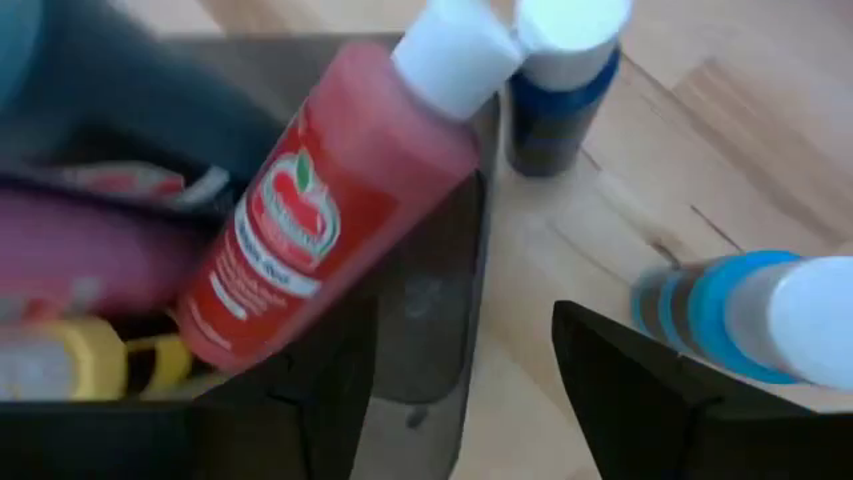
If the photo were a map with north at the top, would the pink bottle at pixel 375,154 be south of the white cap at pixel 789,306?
No
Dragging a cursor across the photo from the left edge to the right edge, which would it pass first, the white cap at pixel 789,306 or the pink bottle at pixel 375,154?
The pink bottle
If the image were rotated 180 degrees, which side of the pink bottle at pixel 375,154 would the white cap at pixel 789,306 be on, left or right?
Left
